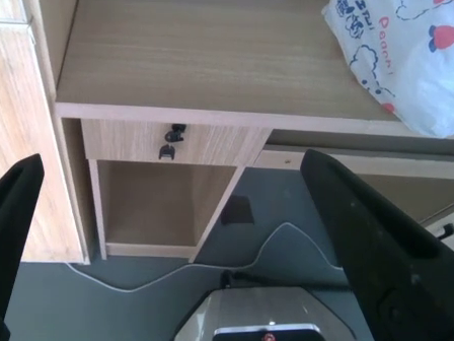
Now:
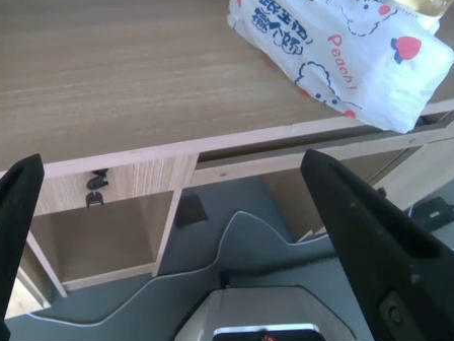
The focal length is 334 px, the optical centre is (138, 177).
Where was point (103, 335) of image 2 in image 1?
[132, 302]
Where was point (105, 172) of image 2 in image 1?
[184, 128]
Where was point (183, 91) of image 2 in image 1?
[268, 73]
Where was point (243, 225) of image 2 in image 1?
[287, 238]
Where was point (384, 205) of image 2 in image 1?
on the gripper
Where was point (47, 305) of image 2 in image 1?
[87, 262]
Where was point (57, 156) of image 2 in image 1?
[148, 102]
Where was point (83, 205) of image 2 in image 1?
[154, 159]
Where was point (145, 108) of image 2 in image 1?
[231, 80]
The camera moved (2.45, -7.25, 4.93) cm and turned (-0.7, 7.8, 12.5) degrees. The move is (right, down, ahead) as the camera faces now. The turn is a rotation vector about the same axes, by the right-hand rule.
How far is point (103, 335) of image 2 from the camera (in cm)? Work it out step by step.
Same point in image 1: (132, 302)
Lens distortion: small
With the camera's turn undone = (132, 302) rotated by (0.7, -7.8, -12.5) degrees = (114, 301)
Disparity in y = 301 − 335 = -34 px
Pixels from centre = 301 − 177 = 124 px
Depth = (focal length × move down − pixels from centre × move ahead) ÷ disparity = (334 × (-7.25) − 124 × 4.93) ÷ (-34) = (-2421.5 − 611.32) ÷ (-34) = -3032.82 ÷ (-34) = 89.2 cm
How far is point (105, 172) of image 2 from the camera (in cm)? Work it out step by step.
Same point in image 1: (184, 128)
Lens distortion: small
With the camera's turn undone = (184, 128) rotated by (0.7, -7.8, -12.5) degrees = (127, 120)
Disparity in y = 120 − 172 = -52 px
Pixels from centre = 120 − 177 = -57 px
Depth = (focal length × move down − pixels from centre × move ahead) ÷ disparity = (334 × (-7.25) − (-57) × 4.93) ÷ (-52) = (-2421.5 − (-281.01)) ÷ (-52) = -2140.49 ÷ (-52) = 41.2 cm
